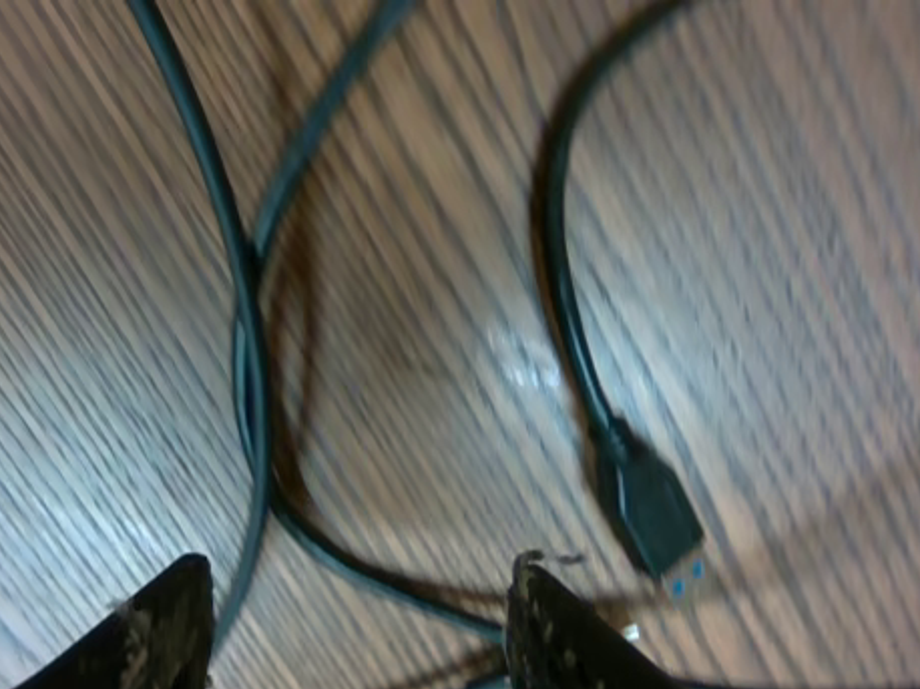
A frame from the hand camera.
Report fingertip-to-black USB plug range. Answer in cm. 7.6 cm
